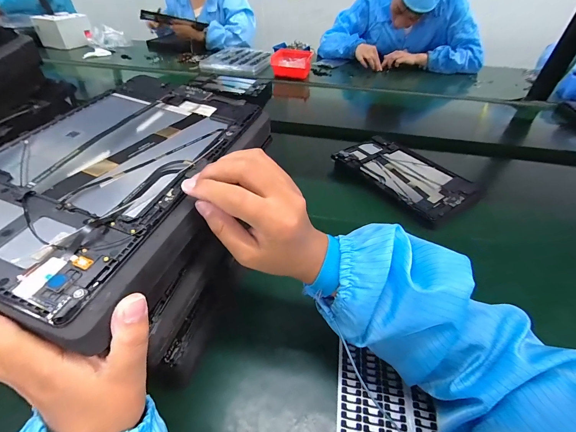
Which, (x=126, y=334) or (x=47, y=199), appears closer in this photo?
(x=126, y=334)

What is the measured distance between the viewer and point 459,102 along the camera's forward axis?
108.1 centimetres

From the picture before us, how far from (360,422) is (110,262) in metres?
0.265

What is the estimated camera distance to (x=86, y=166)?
0.208 metres

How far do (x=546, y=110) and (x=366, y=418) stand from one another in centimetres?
115.7

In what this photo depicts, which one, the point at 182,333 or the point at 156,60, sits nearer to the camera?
the point at 182,333

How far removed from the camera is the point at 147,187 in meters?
0.199

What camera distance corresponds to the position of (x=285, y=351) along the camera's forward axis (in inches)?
12.60

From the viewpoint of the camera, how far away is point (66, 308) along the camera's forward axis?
0.448 ft

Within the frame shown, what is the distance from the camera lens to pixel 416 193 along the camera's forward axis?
506 mm

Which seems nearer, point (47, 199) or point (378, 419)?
point (47, 199)

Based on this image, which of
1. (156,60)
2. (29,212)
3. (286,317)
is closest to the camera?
(29,212)

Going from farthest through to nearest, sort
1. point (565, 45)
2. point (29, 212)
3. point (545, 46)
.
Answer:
1. point (545, 46)
2. point (565, 45)
3. point (29, 212)

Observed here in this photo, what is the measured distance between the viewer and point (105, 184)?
199 mm

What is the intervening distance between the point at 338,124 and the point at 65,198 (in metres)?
1.545

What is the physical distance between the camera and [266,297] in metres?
0.344

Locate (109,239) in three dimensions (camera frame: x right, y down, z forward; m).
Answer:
(-0.106, 0.014, 0.168)

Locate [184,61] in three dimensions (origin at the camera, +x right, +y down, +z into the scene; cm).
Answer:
(-39.7, -59.5, 108.4)

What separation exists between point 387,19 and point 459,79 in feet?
1.155

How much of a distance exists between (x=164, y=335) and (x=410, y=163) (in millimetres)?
543

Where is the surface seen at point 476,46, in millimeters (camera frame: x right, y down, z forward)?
(640, -575, 954)

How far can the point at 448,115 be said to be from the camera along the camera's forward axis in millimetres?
1177

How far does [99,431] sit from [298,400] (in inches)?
7.29
